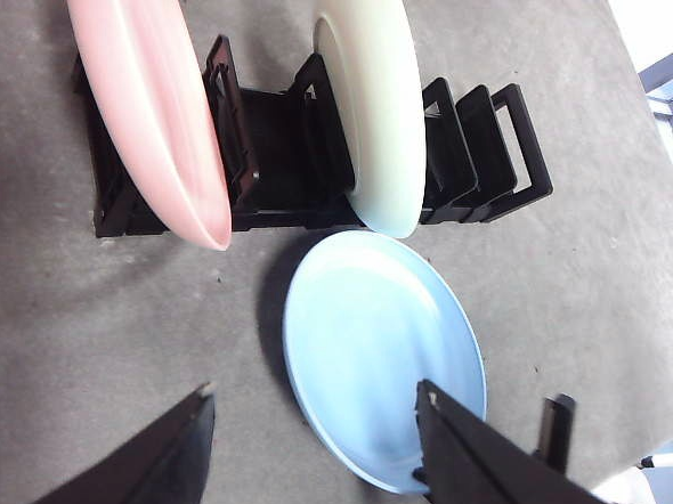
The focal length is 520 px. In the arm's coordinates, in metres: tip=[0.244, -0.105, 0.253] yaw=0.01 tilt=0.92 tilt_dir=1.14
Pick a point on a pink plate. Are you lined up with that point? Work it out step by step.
Pink plate: at (149, 114)
Going straight down, the gripper lands at: (125, 474)
Gap right in the picture ~ -0.040 m (as if seen from straight overhead; perspective puts the point's pixel right of the landing spot)
Gap up in the picture ~ 0.124 m
Picture right, in the arm's axes = (cos(yaw), sin(yaw)) = (cos(0.01), sin(0.01)) = (1.000, 0.010)
Picture up, in the arm's axes = (-sin(yaw), cos(yaw)) = (-0.010, 1.000)
Move = gap right * picture right + gap up * picture up = -0.040 * (1.000, 0.010) + 0.124 * (-0.010, 1.000) = (-0.041, 0.124) m
Goal = tip + move = (0.244, -0.105) + (-0.041, 0.124) = (0.203, 0.019) m
Length of the move = sqrt((-0.041)**2 + 0.124**2) = 0.131 m
Lined up (within 0.02 m)? 0.131 >= 0.02, so no
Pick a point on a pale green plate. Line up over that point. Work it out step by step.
Pale green plate: at (376, 108)
Going straight down, the gripper lands at: (125, 474)
Gap right in the picture ~ 0.078 m
Gap up in the picture ~ 0.182 m
Picture right, in the arm's axes = (cos(yaw), sin(yaw)) = (cos(0.01), sin(0.01)) = (1.000, 0.010)
Picture up, in the arm's axes = (-sin(yaw), cos(yaw)) = (-0.010, 1.000)
Move = gap right * picture right + gap up * picture up = 0.078 * (1.000, 0.010) + 0.182 * (-0.010, 1.000) = (0.076, 0.183) m
Goal = tip + move = (0.244, -0.105) + (0.076, 0.183) = (0.320, 0.078) m
Length of the move = sqrt(0.076**2 + 0.183**2) = 0.198 m
Lined up before the move (within 0.02 m)? 0.198 >= 0.02, so no
